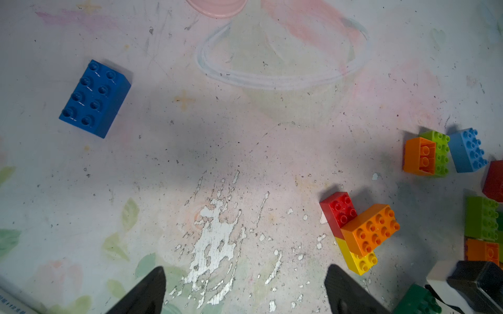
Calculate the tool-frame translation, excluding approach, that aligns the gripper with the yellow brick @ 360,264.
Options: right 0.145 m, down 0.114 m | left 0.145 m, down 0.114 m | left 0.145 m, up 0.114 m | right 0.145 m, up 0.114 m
right 0.145 m, down 0.114 m
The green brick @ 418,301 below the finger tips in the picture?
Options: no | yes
yes
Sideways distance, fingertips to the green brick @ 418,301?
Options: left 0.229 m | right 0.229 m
right 0.229 m
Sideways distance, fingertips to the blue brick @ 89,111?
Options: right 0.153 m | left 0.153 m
left 0.153 m
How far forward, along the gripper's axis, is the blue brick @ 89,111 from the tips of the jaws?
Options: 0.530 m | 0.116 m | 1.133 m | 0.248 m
0.116 m
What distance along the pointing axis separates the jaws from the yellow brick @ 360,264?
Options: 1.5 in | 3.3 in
3.3 in
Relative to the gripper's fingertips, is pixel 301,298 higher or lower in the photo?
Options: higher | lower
lower
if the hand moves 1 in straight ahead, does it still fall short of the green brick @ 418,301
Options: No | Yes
Yes
